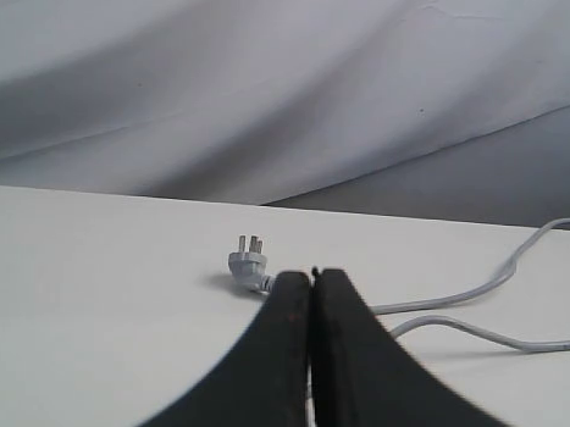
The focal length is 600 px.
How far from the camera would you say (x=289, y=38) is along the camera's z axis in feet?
2.803

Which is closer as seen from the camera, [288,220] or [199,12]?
[288,220]

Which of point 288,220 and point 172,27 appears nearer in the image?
point 288,220

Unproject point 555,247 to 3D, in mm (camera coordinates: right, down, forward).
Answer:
(303, 37, 668)

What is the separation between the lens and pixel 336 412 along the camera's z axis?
0.250 ft

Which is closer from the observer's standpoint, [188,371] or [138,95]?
[188,371]

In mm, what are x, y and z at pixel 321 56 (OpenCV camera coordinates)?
(53, -229, 866)

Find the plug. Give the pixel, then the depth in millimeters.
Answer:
[247,267], 535 millimeters

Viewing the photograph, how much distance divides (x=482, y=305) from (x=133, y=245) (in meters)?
0.342

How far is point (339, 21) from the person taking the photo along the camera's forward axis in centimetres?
84.7

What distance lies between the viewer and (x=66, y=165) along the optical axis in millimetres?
914

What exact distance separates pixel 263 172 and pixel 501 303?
18.57 inches

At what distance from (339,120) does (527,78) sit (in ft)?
0.960

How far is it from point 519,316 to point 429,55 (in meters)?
0.470

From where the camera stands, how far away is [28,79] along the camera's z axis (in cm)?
85.4

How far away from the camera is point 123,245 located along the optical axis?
0.613m

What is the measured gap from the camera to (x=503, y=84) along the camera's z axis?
2.948ft

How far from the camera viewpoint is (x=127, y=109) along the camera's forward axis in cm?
88.6
